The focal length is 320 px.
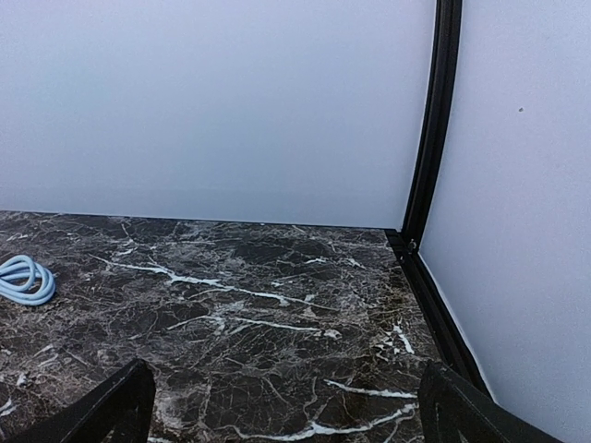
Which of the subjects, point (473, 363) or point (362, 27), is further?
point (362, 27)

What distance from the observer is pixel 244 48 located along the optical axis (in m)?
0.40

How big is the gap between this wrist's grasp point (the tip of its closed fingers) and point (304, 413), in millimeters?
153

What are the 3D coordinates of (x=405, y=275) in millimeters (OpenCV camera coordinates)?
(157, 70, 396)

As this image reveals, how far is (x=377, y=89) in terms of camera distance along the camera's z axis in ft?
1.38

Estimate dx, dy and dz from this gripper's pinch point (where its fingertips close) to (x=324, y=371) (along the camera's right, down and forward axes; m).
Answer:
(0.032, 0.076, 0.157)

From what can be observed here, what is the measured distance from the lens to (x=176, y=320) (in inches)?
11.52

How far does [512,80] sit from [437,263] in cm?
28.3

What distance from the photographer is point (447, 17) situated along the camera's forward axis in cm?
34.5

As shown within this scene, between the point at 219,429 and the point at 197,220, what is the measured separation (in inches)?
13.27

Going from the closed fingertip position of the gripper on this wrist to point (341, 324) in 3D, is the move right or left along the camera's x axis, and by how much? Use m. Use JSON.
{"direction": "right", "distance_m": 0.054}

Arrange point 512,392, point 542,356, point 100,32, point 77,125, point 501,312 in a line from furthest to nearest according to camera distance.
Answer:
point 77,125 → point 100,32 → point 501,312 → point 512,392 → point 542,356

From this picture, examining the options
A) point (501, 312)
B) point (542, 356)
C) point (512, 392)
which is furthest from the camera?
point (501, 312)

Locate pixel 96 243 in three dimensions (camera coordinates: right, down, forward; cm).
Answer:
(-27.7, 3.0, 40.3)

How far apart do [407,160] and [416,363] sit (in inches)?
12.68

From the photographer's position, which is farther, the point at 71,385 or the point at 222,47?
the point at 222,47

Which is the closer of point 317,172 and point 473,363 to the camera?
point 473,363

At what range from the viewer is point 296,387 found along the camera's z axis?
235 mm

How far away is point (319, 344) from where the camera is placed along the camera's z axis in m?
0.28

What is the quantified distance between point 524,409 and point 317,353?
216mm

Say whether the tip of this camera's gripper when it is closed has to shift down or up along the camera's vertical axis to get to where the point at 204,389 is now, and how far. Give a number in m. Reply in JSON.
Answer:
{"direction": "down", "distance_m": 0.084}

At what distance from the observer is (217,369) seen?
9.69 inches

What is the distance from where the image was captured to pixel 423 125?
0.44 metres

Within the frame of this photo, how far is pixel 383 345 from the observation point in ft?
0.91

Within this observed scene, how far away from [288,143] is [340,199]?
0.403ft

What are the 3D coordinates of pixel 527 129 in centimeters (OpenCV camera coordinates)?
(24.1, -9.3, 24.4)
